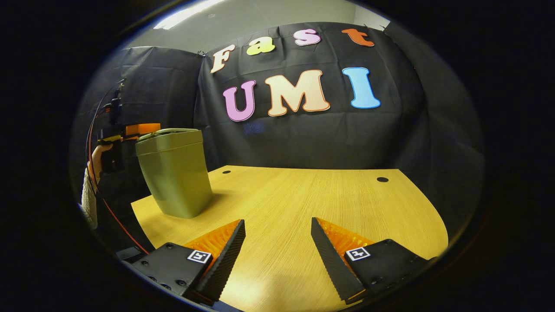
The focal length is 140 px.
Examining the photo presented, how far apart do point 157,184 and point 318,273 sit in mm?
489

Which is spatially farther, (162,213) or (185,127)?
(185,127)

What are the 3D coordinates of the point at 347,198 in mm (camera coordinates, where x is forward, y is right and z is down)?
(396, 222, 98)

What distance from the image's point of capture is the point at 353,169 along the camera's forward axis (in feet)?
2.242

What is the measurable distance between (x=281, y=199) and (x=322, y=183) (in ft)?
0.631

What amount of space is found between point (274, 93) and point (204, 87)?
76.5 centimetres

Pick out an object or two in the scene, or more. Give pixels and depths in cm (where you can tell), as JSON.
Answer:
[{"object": "olive-green bin", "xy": [173, 177], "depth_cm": 31.8}, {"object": "wooden table", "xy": [312, 195], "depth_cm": 45.3}, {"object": "red cable", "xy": [119, 223]}]

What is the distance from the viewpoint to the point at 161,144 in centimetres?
28.1

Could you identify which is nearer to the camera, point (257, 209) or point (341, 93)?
point (257, 209)

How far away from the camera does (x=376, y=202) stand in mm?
344

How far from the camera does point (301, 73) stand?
2.009 feet

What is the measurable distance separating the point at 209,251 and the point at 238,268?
0.576ft

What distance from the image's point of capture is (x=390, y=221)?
245 mm

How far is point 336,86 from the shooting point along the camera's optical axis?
56.6 centimetres

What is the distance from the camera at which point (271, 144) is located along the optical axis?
0.840 m

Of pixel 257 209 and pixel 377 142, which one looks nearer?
pixel 257 209

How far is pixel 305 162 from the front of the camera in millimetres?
784

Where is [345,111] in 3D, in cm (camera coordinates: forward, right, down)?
(59.5, 34.8, -33.6)
